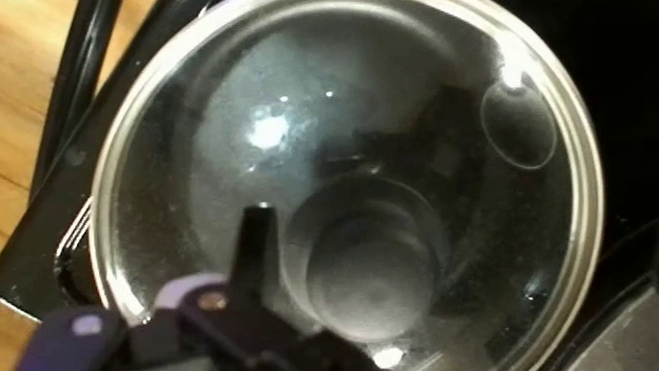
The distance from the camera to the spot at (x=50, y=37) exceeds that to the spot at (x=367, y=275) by 935 mm.
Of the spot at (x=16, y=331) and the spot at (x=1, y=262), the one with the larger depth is the spot at (x=16, y=331).
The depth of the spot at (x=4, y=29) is 1139 mm.
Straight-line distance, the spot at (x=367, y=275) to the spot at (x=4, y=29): 1105 mm.
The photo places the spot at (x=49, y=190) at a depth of 343 mm.
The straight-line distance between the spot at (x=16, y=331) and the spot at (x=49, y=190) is 1095 mm.
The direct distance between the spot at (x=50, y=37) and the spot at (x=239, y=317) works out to 1156 mm.
